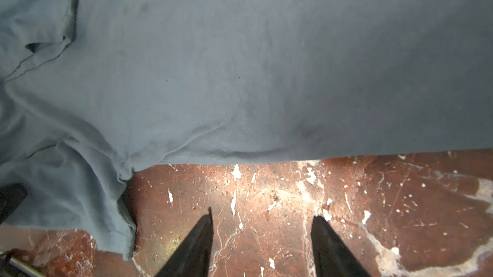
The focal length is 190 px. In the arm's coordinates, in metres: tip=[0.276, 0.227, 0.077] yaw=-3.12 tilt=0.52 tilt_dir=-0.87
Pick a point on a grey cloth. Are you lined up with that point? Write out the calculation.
Grey cloth: pixel (236, 56)
Going straight down, the gripper lands at: (285, 174)
Gap right in the picture ~ -0.042 m
Gap up in the picture ~ 0.094 m
Picture right, in the arm's axes = (cos(yaw), sin(yaw)) = (cos(-3.12), sin(-3.12)) = (-1.000, -0.022)
Picture up, in the arm's axes = (-sin(yaw), cos(yaw)) = (0.022, -1.000)
Move = gap right * picture right + gap up * picture up = -0.042 * (-1.000, -0.022) + 0.094 * (0.022, -1.000) = (0.044, -0.093) m
Target = tip + move = (0.276, 0.227) + (0.044, -0.093) = (0.320, 0.134) m
Distance to move = sqrt(0.044**2 + (-0.093)**2) = 0.103 m
Lined up (within 0.02 m)? 0.103 >= 0.02, so no
